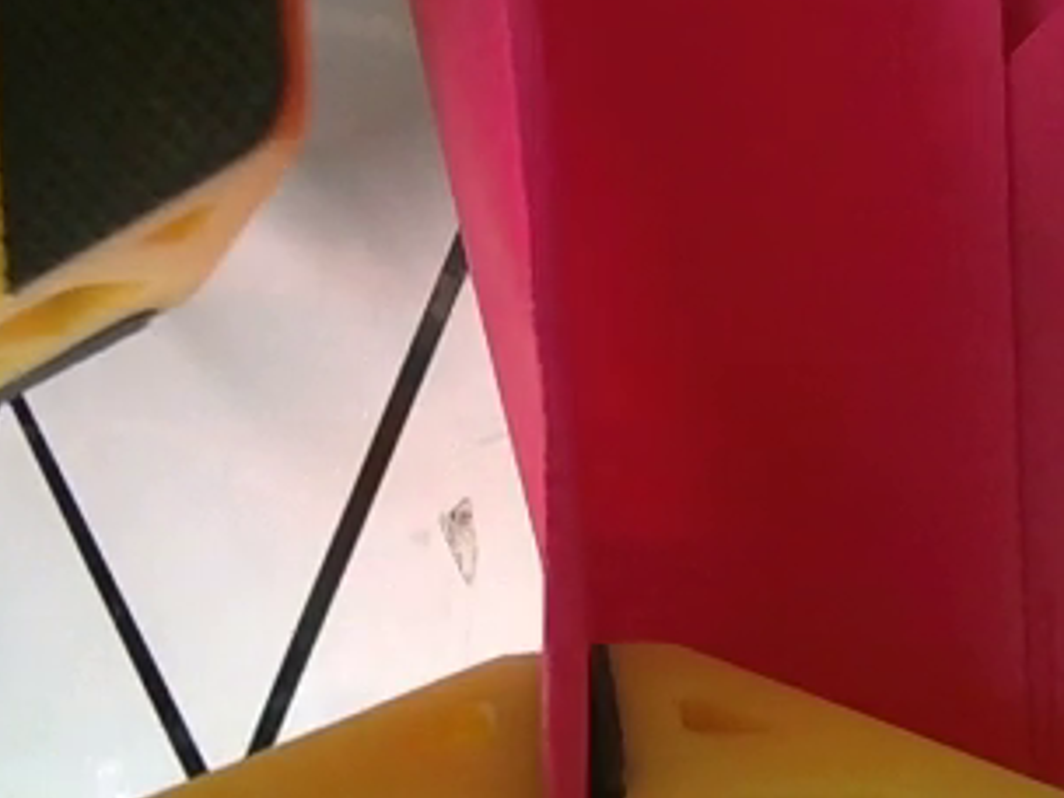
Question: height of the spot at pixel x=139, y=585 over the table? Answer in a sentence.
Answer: Relative to the table, the height of the spot at pixel x=139, y=585 is 0 mm.

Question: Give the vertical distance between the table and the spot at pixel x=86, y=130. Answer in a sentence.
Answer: Measured up from the table, the spot at pixel x=86, y=130 is at 50 mm.

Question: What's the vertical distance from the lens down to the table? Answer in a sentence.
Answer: The lens's height over the table is 81 mm.

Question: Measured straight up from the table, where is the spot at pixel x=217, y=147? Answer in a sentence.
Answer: Relative to the table, the height of the spot at pixel x=217, y=147 is 45 mm.

